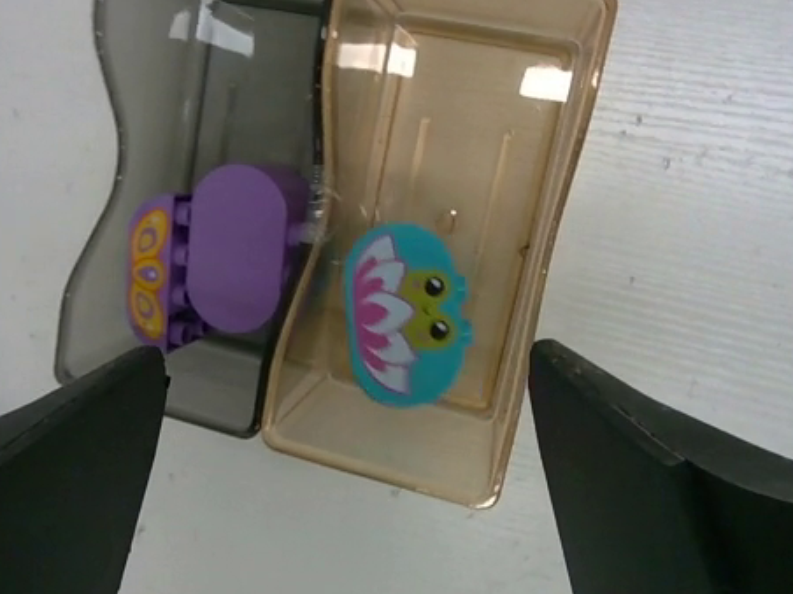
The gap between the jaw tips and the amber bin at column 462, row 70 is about fifteen centimetres.
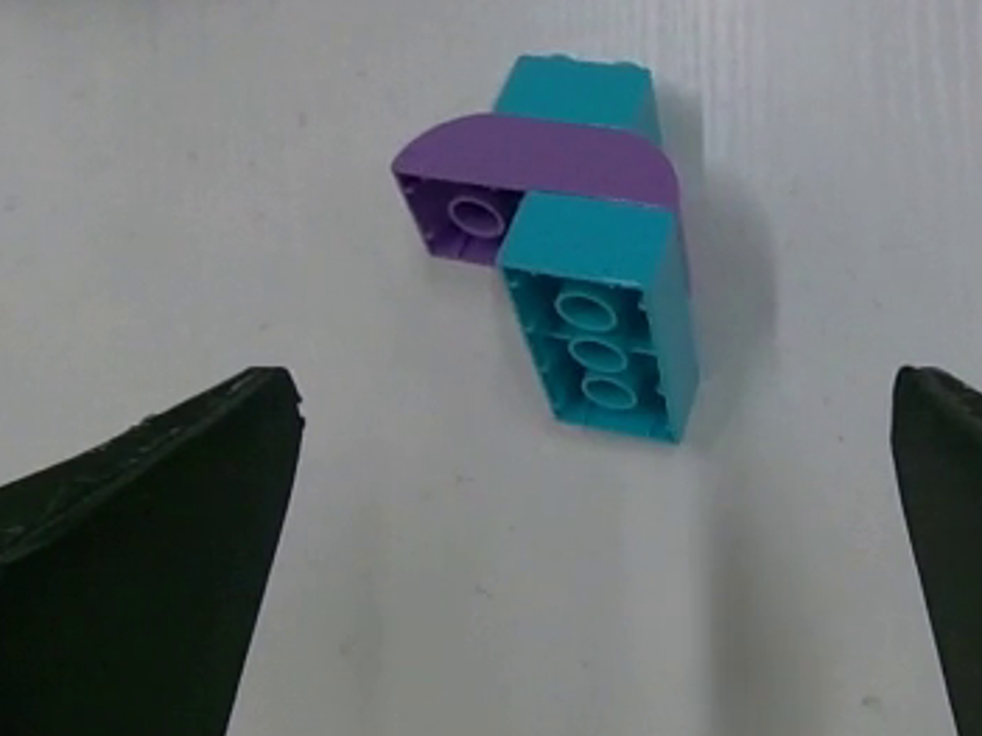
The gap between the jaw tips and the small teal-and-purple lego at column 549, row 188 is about eight centimetres.
